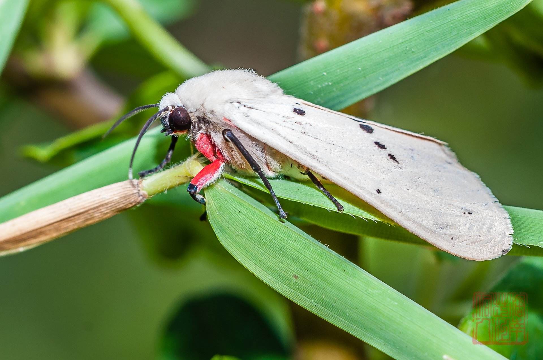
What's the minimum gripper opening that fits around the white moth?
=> Around 0.7 centimeters across.
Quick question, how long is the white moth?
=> It's about 2.4 centimeters long.
